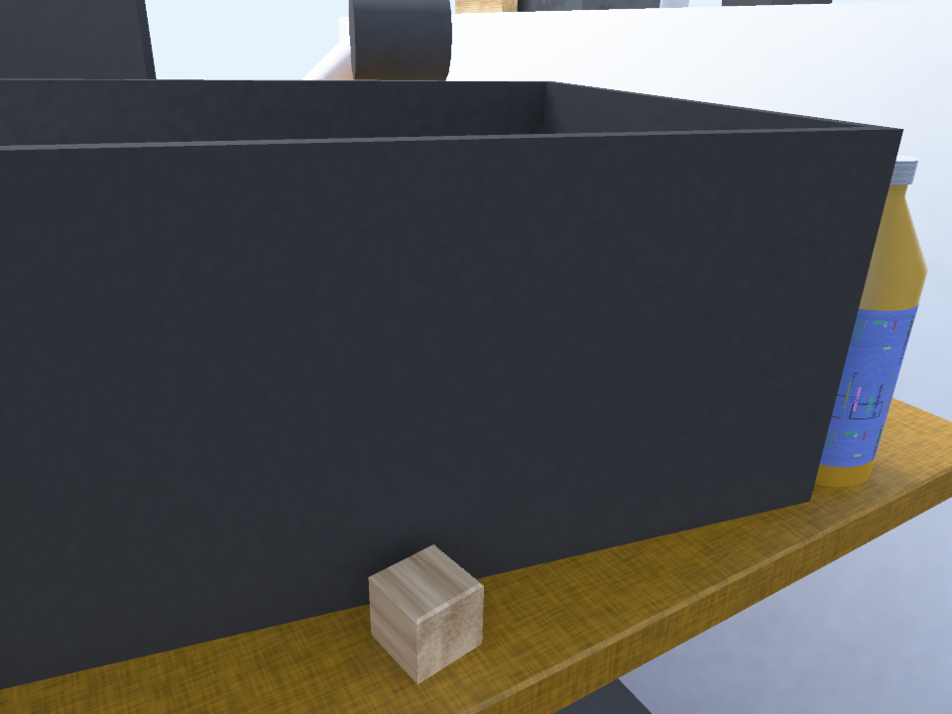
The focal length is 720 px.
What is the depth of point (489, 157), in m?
0.288
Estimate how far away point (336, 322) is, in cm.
29.3
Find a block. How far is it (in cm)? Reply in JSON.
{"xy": [425, 612], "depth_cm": 30.1}
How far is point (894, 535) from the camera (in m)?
0.833
